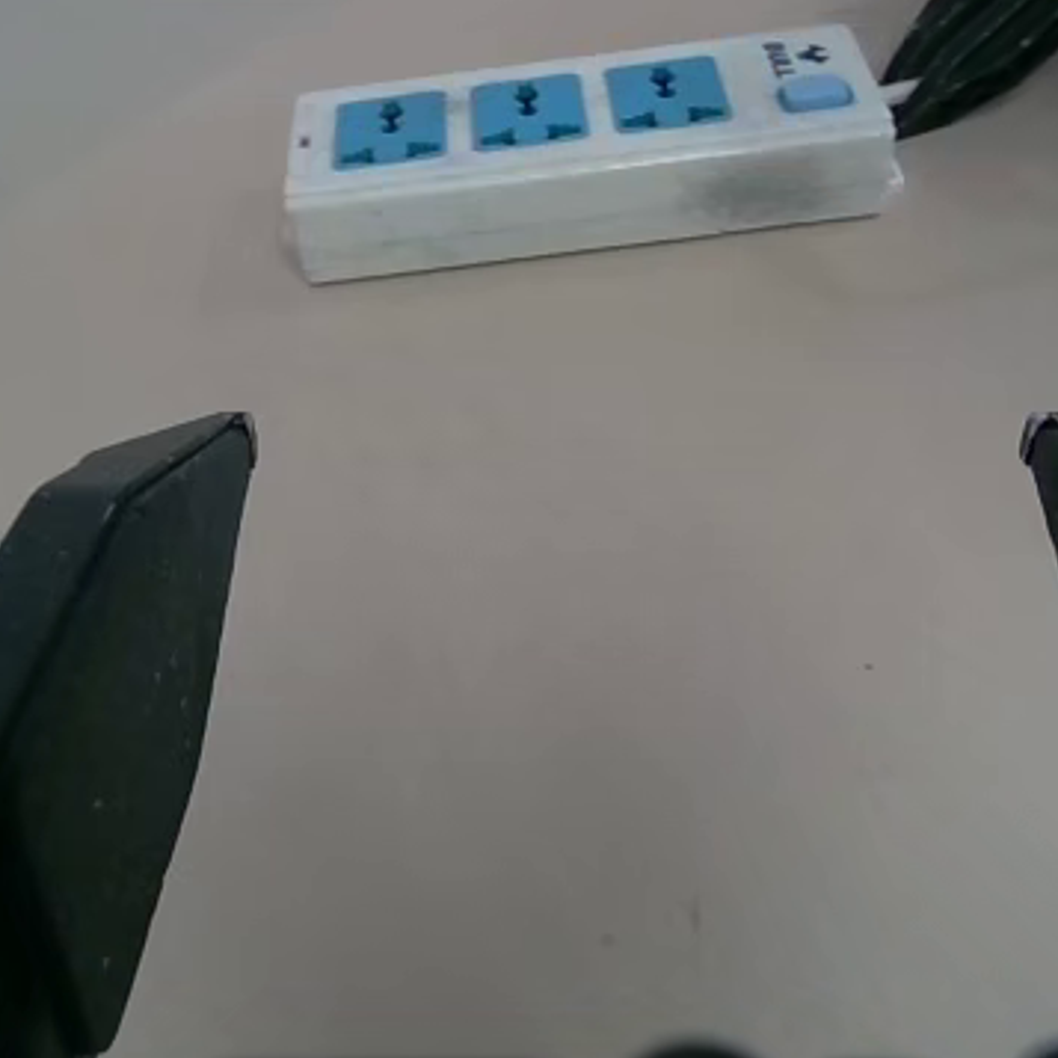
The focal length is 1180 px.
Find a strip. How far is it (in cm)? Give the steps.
Position in the image: (585, 182)
Edges: (284, 191), (890, 115)
Size in the image = sqrt((890 - 284)^2 + (191 - 115)^2) = 611 px
Actual size: about 16.7 cm
Distance from the camera = focal length * actual size / size in the image = 1180 * 16.7 / 611 = 32.3 cm
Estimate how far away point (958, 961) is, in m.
0.210
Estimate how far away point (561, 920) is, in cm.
22.0
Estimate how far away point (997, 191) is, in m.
0.343
